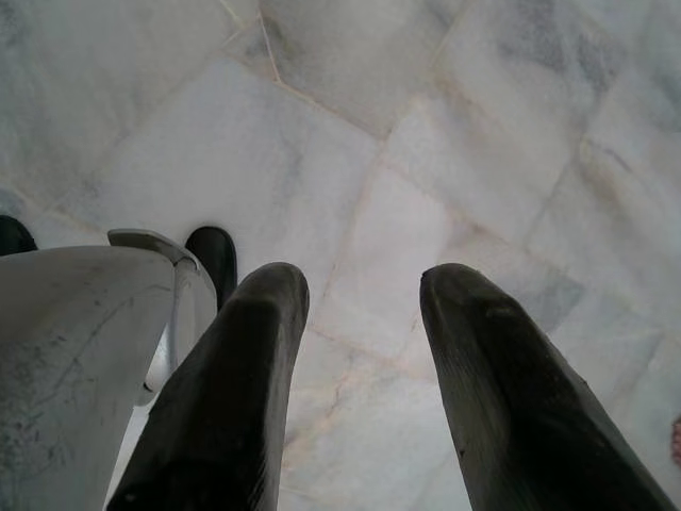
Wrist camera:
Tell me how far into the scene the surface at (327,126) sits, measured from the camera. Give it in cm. Roughly 61.4 cm.
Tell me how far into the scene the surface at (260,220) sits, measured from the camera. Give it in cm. Roughly 61.0 cm.
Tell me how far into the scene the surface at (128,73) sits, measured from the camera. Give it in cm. Roughly 56.4 cm.
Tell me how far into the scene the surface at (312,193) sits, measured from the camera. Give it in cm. Roughly 61.9 cm.
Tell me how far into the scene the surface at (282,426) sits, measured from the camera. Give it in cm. Roughly 7.6 cm.
